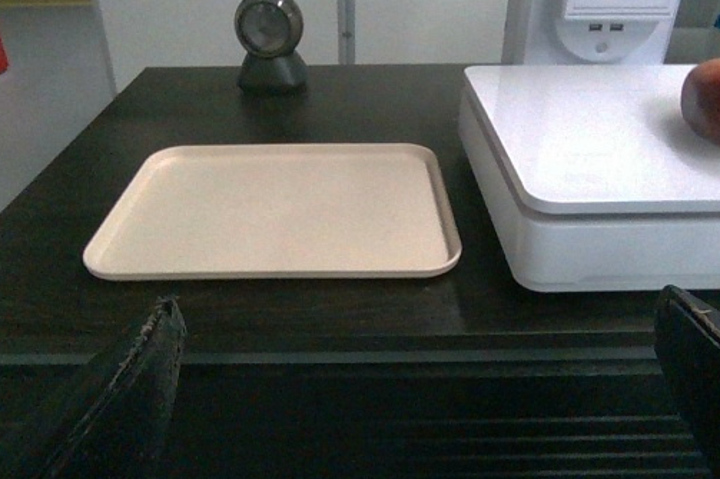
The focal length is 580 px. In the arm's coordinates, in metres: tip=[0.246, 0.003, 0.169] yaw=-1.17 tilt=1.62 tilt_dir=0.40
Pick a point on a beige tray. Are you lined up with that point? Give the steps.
Beige tray: pixel (308, 209)
Going straight down, the gripper lands: below the picture
Offset right in the picture ≈ -0.055 m
Offset up in the picture ≈ 0.390 m
Picture right, in the arm's axes = (cos(yaw), sin(yaw)) = (cos(-1.17), sin(-1.17)) = (0.390, -0.921)
Picture up, in the arm's axes = (-sin(yaw), cos(yaw)) = (0.921, 0.390)
Move = offset right · picture right + offset up · picture up = -0.055 · (0.390, -0.921) + 0.390 · (0.921, 0.390) = (0.338, 0.203) m
New position = tip + move = (0.246, 0.003) + (0.338, 0.203) = (0.584, 0.206) m
Length of the move = √(0.338² + 0.203²) = 0.394 m
Lined up (within 0.02 m)? 0.394 ≥ 0.02, so no
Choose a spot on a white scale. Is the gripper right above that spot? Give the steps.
White scale: pixel (600, 230)
Going straight down, the gripper lands: below the picture
Offset right in the picture ≈ 0.152 m
Offset up in the picture ≈ 0.249 m
Picture right, in the arm's axes = (cos(yaw), sin(yaw)) = (cos(-1.17), sin(-1.17)) = (0.390, -0.921)
Picture up, in the arm's axes = (-sin(yaw), cos(yaw)) = (0.921, 0.390)
Move = offset right · picture right + offset up · picture up = 0.152 · (0.390, -0.921) + 0.249 · (0.921, 0.390) = (0.289, -0.043) m
New position = tip + move = (0.246, 0.003) + (0.289, -0.043) = (0.535, -0.040) m
Length of the move = √(0.289² + (-0.043)²) = 0.292 m
Lined up (within 0.02 m)? 0.292 ≥ 0.02, so no
